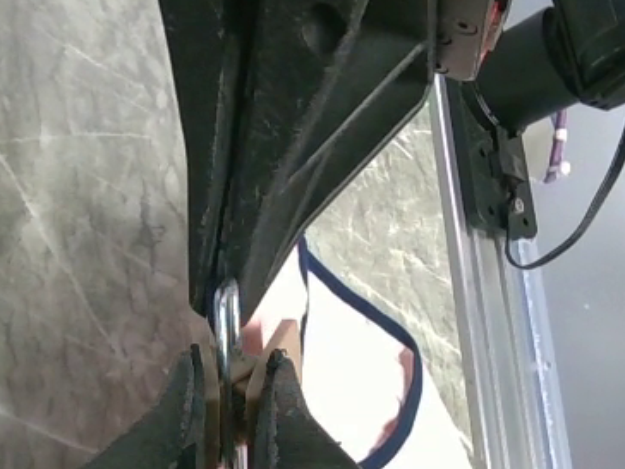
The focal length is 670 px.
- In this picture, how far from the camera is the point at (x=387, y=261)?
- 14.4 inches
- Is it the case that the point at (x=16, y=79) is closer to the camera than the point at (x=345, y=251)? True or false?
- True
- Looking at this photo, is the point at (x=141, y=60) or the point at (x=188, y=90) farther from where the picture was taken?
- The point at (x=141, y=60)
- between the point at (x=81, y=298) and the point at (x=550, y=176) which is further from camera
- The point at (x=550, y=176)
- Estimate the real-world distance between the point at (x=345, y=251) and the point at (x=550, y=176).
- 9.6 inches
